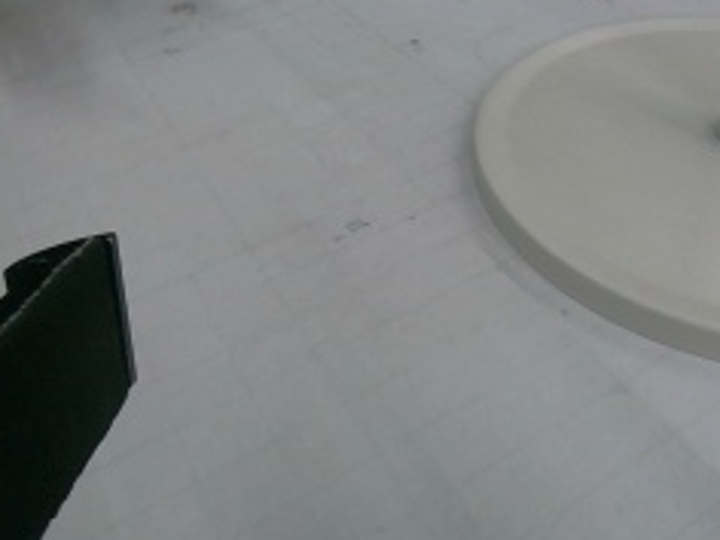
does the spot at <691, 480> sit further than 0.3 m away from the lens no
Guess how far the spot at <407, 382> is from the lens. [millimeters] about 200 mm
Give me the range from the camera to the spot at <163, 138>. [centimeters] about 30.7 cm
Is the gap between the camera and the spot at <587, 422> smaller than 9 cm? no
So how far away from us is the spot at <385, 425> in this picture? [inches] about 7.5 in
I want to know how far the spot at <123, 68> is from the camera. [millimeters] about 361 mm
